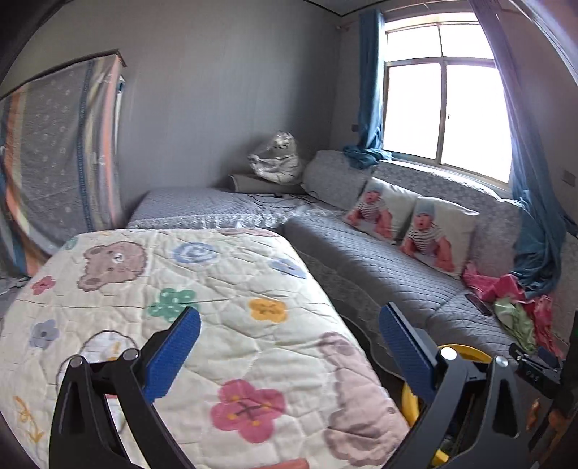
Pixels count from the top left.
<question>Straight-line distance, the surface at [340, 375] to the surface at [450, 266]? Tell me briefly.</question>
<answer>Best guess: 954 millimetres.</answer>
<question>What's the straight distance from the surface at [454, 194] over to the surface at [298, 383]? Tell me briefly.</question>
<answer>It's about 1346 millimetres.</answer>
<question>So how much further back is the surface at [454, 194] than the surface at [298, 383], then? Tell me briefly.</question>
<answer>Looks like 802 millimetres.</answer>
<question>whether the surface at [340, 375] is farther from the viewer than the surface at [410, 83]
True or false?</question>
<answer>False</answer>
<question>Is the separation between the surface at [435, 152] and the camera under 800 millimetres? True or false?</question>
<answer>False</answer>
